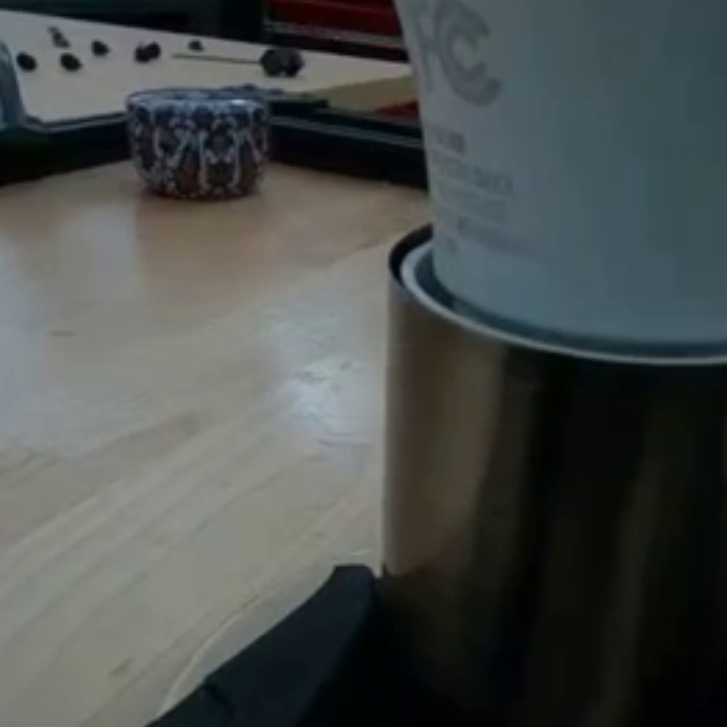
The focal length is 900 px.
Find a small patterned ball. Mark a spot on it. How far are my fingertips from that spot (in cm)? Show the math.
Where the fingertips would meet: at (553, 609), depth ~ 11.0 cm
Small patterned ball: at (195, 140), depth ~ 37.0 cm
Forward = object depth - fingertip depth = 37.0 - 11.0 = 26.0 cm
Right of the fingertips ~ -12.4 cm
Down from the fingertips ~ -14.8 cm
Straight-line distance = sqrt(forward**2 + right**2 + down**2) = sqrt(26.0**2 + (-12.4)**2 + (-14.8)**2) = 32.4 cm
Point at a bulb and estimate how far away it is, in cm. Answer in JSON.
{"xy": [656, 112], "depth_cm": 6.0}
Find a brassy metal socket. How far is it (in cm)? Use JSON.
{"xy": [592, 581], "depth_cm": 7.8}
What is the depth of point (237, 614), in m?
0.154
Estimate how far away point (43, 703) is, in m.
0.132
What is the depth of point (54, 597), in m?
0.153
